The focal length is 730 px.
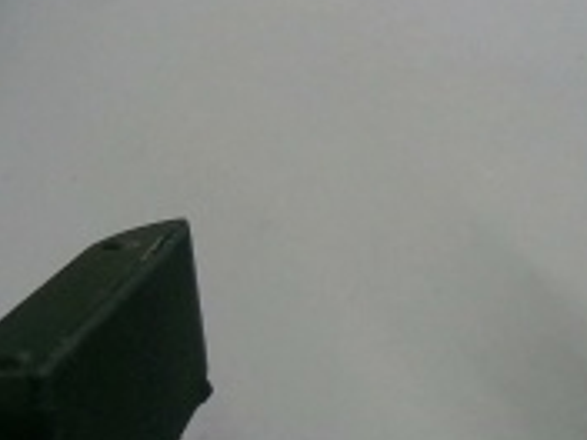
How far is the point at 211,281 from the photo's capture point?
206 millimetres

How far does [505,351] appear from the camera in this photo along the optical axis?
156mm

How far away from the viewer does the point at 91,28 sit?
306mm

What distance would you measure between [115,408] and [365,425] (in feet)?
0.298

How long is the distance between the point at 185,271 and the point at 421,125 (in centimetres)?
12.1

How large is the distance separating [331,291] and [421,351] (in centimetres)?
3.1

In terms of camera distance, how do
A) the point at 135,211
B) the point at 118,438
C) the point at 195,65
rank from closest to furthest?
1. the point at 118,438
2. the point at 135,211
3. the point at 195,65

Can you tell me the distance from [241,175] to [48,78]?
111 mm

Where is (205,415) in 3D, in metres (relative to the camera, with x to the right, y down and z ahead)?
(-0.021, 0.048, 0.181)

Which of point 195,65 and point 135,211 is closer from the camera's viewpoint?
point 135,211

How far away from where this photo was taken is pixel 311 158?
217mm

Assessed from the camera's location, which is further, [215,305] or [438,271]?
[215,305]

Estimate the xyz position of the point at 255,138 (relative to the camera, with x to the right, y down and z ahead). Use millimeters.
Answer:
(-11, -25, 232)

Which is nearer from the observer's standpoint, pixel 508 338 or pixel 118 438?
pixel 118 438

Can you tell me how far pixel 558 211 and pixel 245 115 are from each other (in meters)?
0.110

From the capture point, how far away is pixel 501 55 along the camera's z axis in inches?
8.23

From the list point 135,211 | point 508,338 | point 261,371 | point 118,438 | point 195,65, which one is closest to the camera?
point 118,438

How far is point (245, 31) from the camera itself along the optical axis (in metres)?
0.266

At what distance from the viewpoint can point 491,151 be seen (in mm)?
190

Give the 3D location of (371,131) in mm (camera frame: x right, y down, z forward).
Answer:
(23, -26, 213)

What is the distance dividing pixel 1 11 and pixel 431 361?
10.33 inches

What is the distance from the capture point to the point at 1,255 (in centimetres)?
24.9

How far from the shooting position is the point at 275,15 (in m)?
0.264
